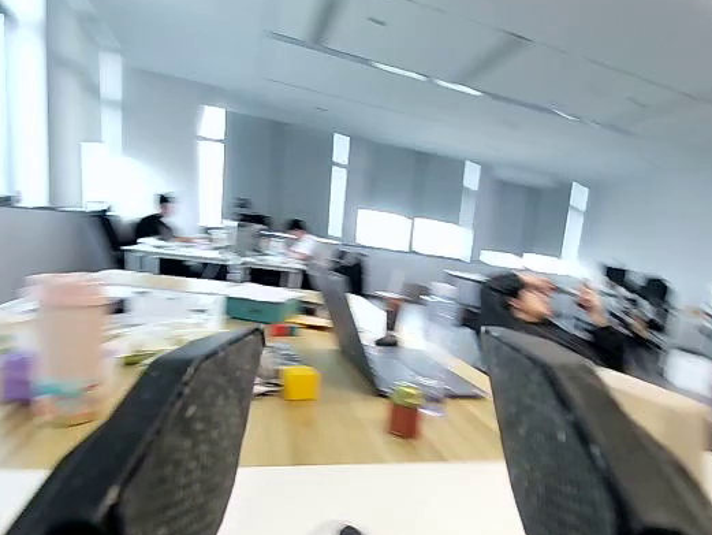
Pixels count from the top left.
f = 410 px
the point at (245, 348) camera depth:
90 mm
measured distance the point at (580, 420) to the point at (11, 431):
596 mm
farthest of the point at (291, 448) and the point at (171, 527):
the point at (291, 448)
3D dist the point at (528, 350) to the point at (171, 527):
65 mm
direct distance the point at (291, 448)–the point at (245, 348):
444 mm
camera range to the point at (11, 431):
453 mm
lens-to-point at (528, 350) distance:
75 mm
